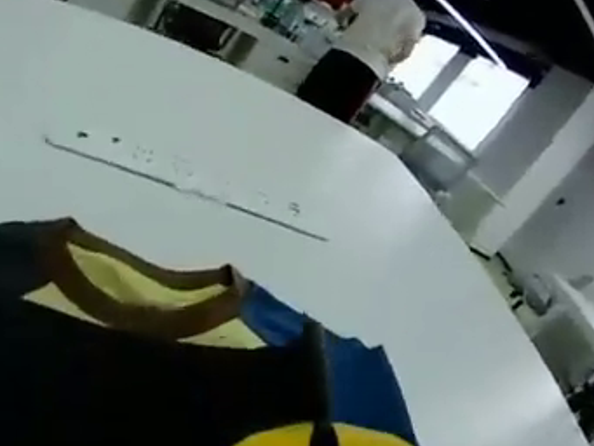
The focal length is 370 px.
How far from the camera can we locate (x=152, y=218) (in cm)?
26.2

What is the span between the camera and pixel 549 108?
11.627ft

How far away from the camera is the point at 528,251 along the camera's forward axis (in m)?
4.298

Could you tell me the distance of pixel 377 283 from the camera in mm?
376

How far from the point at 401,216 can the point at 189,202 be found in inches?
15.94

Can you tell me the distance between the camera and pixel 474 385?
321 millimetres

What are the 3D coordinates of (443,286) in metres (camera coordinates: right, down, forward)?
(0.203, 0.085, 0.476)

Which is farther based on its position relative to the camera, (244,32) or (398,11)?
(244,32)

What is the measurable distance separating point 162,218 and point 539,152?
442.8 cm

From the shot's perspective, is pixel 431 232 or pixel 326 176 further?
pixel 431 232

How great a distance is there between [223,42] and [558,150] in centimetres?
377.7

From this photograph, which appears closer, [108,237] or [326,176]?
[108,237]

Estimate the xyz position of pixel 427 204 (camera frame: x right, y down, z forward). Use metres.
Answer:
(0.296, -0.047, 0.801)

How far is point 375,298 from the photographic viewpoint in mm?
347

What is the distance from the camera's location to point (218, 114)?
51.1 cm

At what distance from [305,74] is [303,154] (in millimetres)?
1803

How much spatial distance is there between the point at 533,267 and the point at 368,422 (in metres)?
5.052

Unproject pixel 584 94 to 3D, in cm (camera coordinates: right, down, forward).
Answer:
(331.7, -166.5, 316.2)

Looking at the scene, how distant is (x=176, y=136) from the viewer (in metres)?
0.385

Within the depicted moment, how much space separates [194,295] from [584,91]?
4825 mm

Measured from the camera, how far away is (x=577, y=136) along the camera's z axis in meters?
3.407

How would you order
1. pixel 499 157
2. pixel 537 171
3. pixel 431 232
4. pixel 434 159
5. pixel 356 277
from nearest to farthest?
1. pixel 356 277
2. pixel 431 232
3. pixel 434 159
4. pixel 537 171
5. pixel 499 157

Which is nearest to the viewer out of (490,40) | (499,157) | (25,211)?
(25,211)
